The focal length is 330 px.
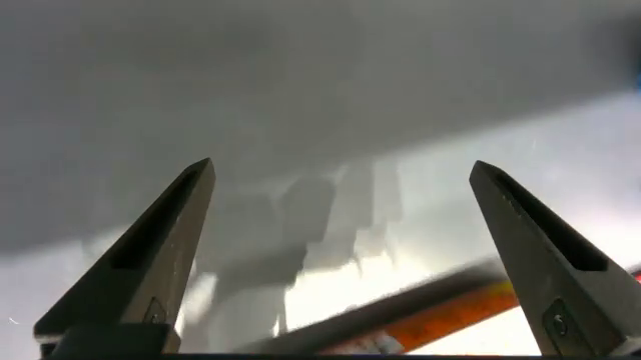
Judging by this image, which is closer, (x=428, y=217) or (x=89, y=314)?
(x=89, y=314)

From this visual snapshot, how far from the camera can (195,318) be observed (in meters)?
0.184

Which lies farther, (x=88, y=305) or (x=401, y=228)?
(x=401, y=228)

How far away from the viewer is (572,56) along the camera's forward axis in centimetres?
28.9

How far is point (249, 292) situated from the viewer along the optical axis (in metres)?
0.192

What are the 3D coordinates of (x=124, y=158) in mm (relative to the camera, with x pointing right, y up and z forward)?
(-117, 15, 195)

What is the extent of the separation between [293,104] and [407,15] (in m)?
0.123

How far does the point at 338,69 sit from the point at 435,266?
153 mm

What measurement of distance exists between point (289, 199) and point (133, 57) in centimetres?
13.5

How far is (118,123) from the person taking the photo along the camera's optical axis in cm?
19.9

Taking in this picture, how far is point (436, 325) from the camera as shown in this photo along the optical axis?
0.210m

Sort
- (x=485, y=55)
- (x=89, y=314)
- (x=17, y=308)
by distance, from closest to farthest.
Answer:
(x=89, y=314) → (x=17, y=308) → (x=485, y=55)

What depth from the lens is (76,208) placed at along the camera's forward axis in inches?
7.25

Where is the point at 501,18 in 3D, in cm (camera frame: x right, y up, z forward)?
(15.4, 14.3, 28.1)

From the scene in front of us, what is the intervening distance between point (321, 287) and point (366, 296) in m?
0.029

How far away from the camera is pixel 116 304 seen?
0.068 m

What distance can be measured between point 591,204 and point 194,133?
300mm

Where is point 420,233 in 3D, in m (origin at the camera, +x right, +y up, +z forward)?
(0.066, -0.033, 0.222)

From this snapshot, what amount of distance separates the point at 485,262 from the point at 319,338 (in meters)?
0.124

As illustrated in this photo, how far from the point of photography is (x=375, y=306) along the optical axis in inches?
8.11

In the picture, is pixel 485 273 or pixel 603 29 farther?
pixel 603 29

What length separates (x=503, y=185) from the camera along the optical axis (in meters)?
0.112

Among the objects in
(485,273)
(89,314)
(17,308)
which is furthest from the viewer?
(485,273)
